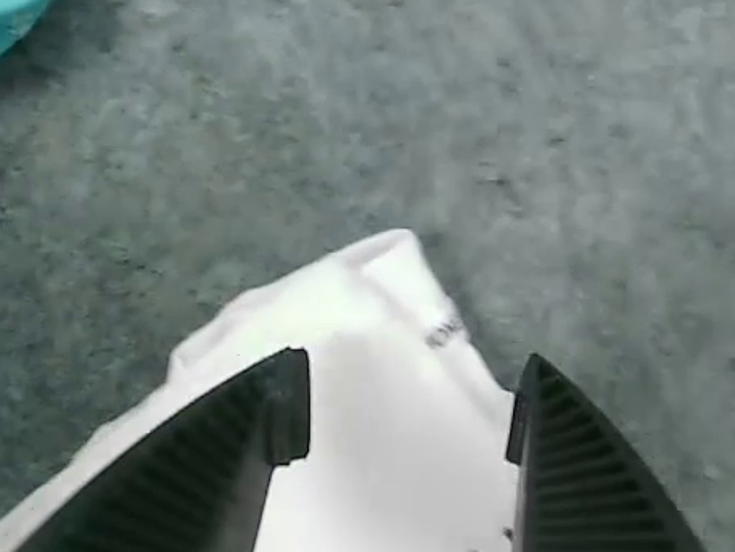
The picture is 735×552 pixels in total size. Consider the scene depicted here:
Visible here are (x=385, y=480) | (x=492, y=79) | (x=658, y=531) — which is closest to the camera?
(x=658, y=531)

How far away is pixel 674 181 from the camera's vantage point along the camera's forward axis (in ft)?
0.640

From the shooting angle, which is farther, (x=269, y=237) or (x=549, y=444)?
(x=269, y=237)

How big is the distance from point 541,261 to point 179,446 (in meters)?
0.116

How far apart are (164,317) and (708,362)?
143 millimetres

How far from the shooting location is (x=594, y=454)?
0.105 metres

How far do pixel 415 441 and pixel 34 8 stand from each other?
124 millimetres

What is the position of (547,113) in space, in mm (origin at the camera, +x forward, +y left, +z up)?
(190, -47, 43)

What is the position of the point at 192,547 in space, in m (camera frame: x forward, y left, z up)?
(0.088, 0.021, -0.032)

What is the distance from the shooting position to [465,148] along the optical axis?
0.614ft

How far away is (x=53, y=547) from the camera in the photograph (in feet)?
0.271

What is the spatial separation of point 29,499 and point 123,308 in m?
0.048

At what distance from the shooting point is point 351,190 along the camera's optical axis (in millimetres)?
183

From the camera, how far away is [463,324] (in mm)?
188

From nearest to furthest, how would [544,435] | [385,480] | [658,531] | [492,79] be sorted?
1. [658,531]
2. [544,435]
3. [385,480]
4. [492,79]

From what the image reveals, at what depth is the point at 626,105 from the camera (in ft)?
0.633

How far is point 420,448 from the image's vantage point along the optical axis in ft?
0.544

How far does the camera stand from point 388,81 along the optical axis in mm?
184

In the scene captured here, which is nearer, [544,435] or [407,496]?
[544,435]

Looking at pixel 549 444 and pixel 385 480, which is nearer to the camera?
pixel 549 444

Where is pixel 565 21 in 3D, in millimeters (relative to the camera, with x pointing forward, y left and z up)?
(190, -52, 67)

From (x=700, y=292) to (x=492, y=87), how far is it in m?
0.078

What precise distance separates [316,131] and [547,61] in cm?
6.4
